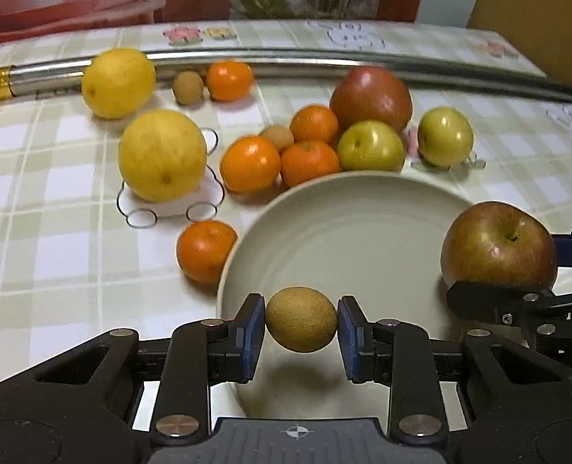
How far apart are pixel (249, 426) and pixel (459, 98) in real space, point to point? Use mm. 420 millimeters
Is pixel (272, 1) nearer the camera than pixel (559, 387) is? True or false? false
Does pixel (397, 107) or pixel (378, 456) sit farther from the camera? pixel (397, 107)
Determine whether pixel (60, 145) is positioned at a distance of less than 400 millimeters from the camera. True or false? true
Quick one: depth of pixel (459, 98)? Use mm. 394 millimeters
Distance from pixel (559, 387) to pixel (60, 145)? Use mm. 321 millimeters
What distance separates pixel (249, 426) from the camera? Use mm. 63 millimeters
